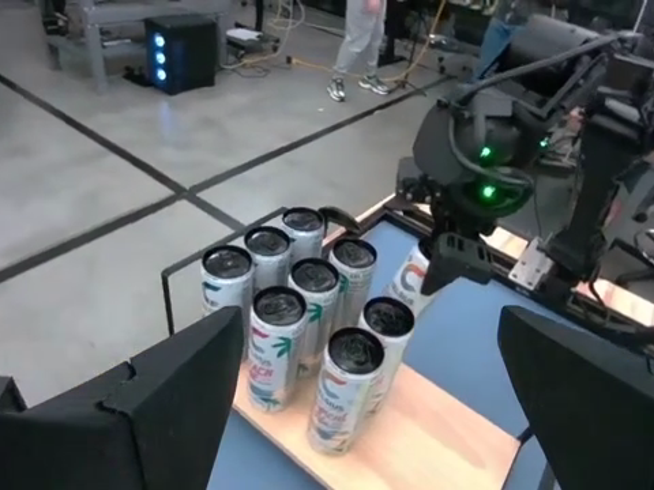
In the actual world, the point at (314, 300) is how far from the point at (301, 70)? Spell it out.

three hundred eighty-two centimetres

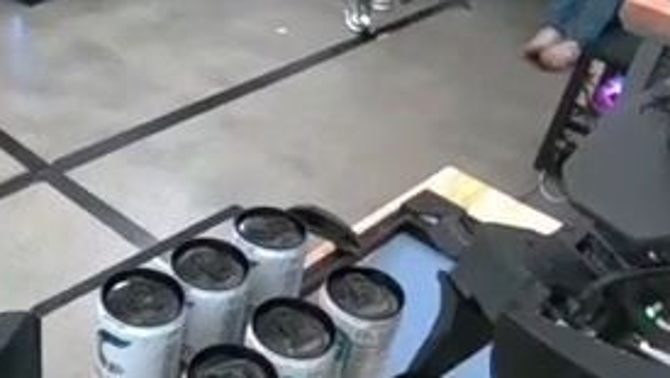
In the actual world, the point at (537, 110) is how far from the point at (176, 364)? Spell it out.

two hundred seventy-nine centimetres

